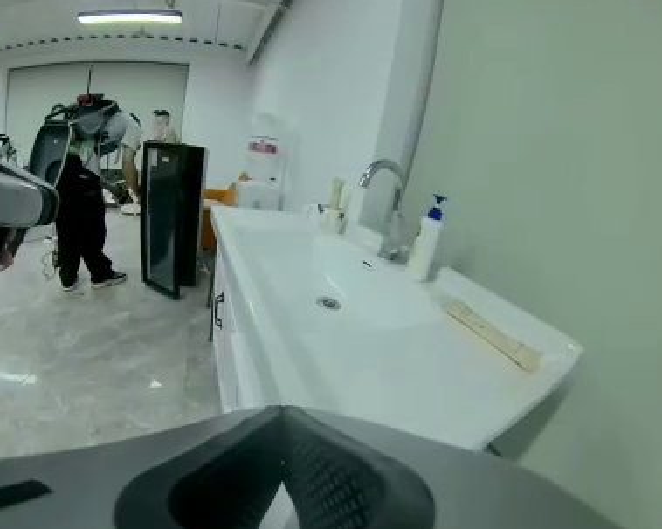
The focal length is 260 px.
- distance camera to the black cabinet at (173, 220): 145.7 centimeters
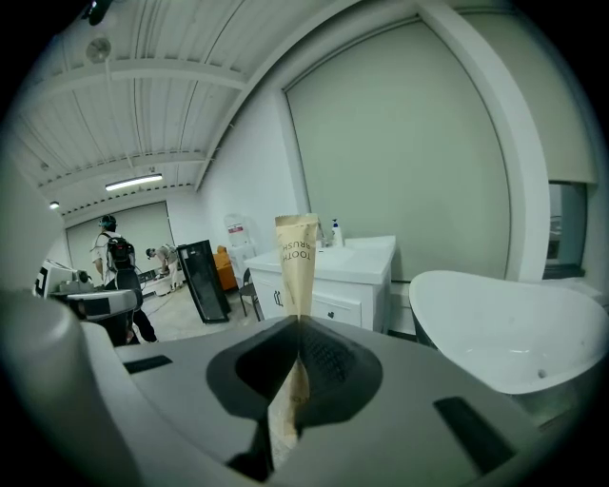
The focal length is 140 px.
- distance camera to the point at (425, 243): 80.7 centimeters
